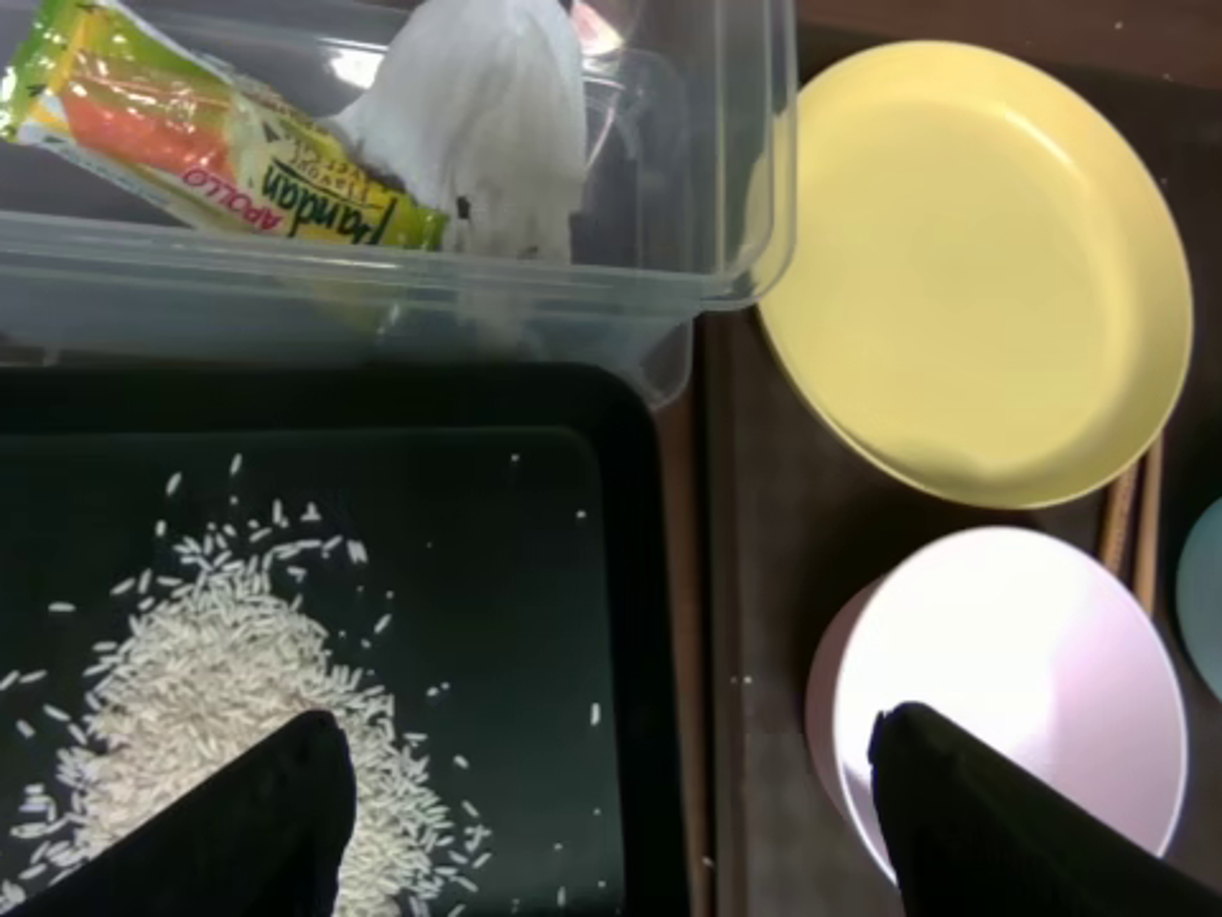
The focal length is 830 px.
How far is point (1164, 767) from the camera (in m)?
0.255
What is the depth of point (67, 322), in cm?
23.3
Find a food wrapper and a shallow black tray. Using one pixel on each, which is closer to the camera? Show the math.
Food wrapper: at (120, 100), depth ≈ 24.3 cm
Shallow black tray: at (482, 469), depth ≈ 27.4 cm
Depths: 24.3 < 27.4
Answer: food wrapper
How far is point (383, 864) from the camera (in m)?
0.245
